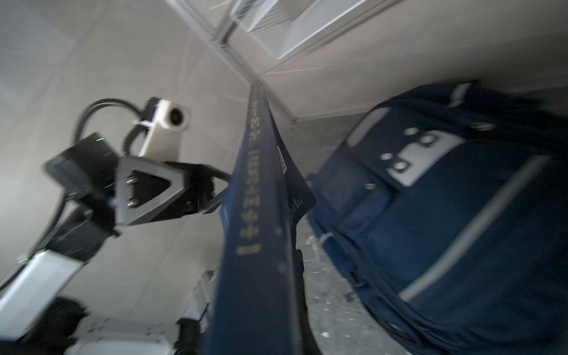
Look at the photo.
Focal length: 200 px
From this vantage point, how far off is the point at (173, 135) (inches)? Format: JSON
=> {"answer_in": 9.4}
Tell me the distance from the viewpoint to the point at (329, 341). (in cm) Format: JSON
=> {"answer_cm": 37.4}
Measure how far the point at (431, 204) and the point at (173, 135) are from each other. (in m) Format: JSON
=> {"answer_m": 0.358}
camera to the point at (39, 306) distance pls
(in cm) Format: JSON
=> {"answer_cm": 27.9}
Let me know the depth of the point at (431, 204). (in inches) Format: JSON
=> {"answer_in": 11.2}
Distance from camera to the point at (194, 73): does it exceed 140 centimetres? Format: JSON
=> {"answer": false}
